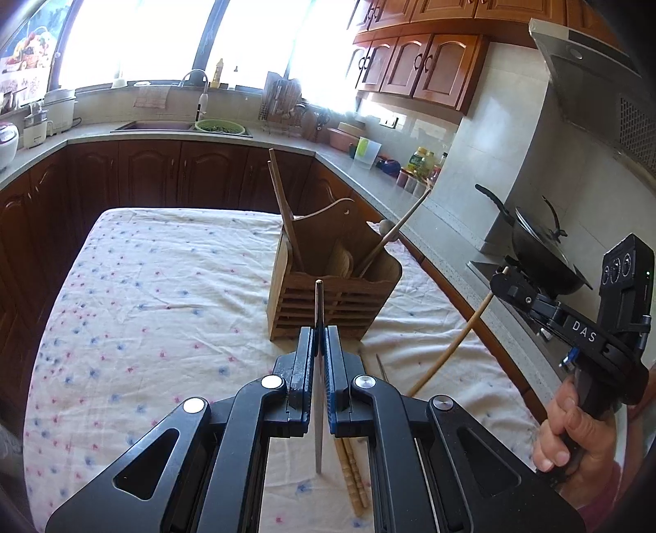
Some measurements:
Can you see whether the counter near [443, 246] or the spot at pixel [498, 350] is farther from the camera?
counter near [443, 246]
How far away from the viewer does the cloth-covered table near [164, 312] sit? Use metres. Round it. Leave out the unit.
0.30
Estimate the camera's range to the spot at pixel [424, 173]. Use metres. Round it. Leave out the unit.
1.21
